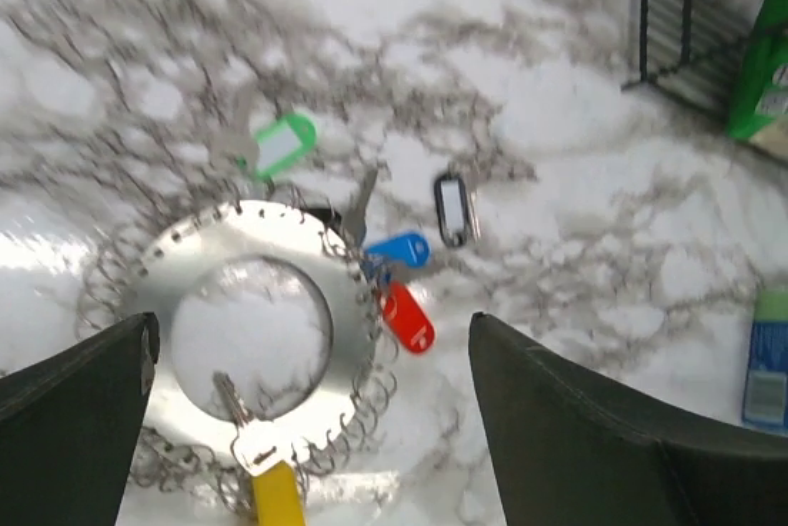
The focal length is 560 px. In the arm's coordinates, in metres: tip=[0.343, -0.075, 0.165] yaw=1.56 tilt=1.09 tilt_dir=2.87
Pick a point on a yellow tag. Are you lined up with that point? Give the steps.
Yellow tag: at (281, 522)
Spot straight below the gripper: (193, 336)
Offset right in the image ~ 0.042 m
Offset up in the image ~ -0.089 m
Image right, in the arm's axes = (cos(yaw), sin(yaw)) = (cos(1.56), sin(1.56)) = (0.011, 1.000)
Image up, in the arm's axes = (-sin(yaw), cos(yaw)) = (-1.000, 0.011)
Move = offset right * image right + offset up * image up = 0.042 * (0.011, 1.000) + (-0.089) * (-1.000, 0.011) = (0.089, 0.041) m
Goal = tip + move = (0.343, -0.075) + (0.089, 0.041) = (0.432, -0.034) m
Length of the move = sqrt(0.089**2 + 0.041**2) = 0.098 m
Lined up (within 0.02 m)? 0.098 >= 0.02, so no
